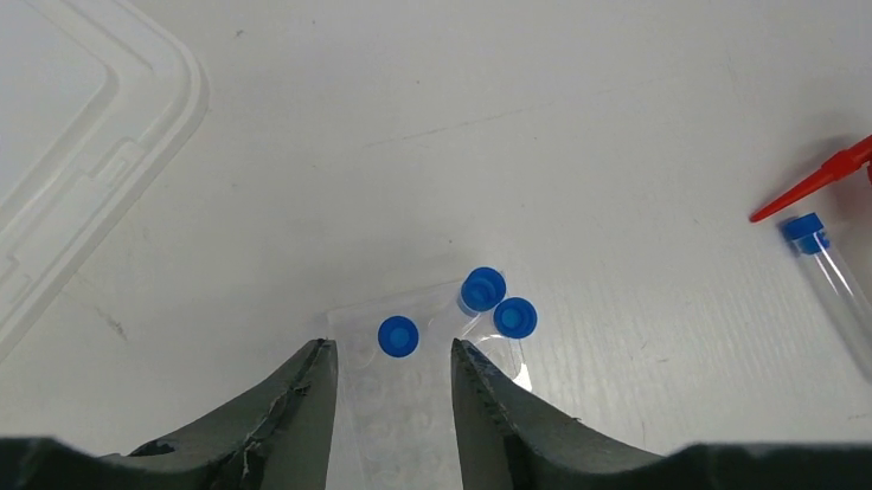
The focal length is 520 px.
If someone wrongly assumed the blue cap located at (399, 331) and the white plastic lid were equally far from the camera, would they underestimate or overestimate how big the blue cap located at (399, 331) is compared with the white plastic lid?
Overestimate.
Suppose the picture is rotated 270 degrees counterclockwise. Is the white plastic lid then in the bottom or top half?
Top.
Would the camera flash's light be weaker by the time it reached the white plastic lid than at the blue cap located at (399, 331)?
Yes.
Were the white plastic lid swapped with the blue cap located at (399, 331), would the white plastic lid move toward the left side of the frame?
No.
